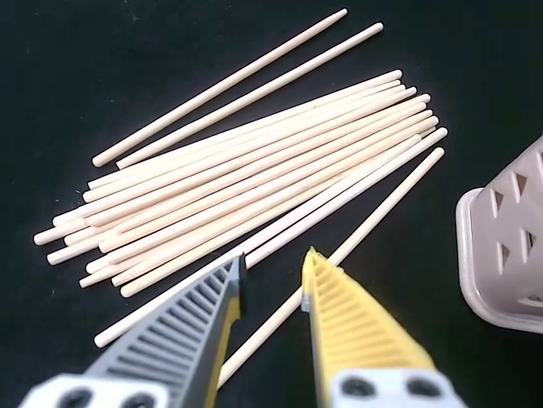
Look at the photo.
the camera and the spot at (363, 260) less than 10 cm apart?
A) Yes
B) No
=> B)
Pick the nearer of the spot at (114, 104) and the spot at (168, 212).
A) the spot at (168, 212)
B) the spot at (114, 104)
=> A)
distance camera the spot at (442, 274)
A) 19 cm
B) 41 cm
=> A)
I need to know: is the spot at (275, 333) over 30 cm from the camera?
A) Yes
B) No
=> B)
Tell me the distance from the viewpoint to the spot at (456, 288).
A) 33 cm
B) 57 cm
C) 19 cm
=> C)
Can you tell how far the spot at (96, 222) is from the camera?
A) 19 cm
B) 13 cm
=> A)
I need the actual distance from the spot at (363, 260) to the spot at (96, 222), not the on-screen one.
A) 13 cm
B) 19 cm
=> A)
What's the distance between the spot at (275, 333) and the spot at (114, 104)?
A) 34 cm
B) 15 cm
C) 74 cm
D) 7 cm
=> B)
